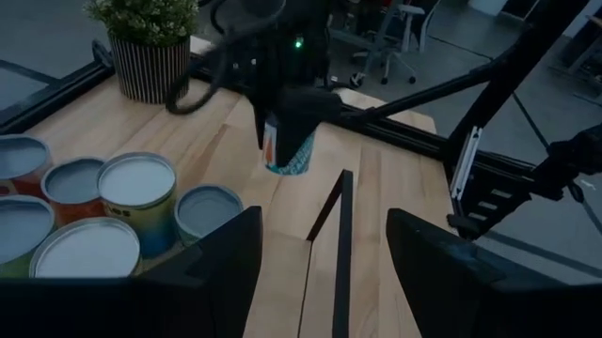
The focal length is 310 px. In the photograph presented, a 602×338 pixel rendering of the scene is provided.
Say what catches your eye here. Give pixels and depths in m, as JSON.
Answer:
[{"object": "table", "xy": [285, 202], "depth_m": 0.495}]

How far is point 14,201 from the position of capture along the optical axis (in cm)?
25.3

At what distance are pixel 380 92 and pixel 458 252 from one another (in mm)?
2770

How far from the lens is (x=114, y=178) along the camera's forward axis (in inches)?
11.08

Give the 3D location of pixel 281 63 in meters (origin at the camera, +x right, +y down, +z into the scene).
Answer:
(-0.022, -0.109, 0.305)

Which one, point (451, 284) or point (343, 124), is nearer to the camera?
point (451, 284)

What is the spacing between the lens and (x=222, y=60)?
290mm

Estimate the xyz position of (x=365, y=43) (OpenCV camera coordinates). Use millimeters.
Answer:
(593, -1223, 2887)

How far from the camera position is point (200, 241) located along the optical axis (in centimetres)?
7.6

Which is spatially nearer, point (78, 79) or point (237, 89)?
point (78, 79)

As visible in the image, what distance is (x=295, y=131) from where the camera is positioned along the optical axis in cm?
32.6

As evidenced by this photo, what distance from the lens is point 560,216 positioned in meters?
2.082

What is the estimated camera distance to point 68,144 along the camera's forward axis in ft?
1.528

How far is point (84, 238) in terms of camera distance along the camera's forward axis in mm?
233

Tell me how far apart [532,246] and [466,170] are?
1.634m

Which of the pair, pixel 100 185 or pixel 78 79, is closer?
pixel 100 185

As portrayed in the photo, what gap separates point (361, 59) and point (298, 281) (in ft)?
10.088

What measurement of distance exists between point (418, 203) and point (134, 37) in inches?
22.41
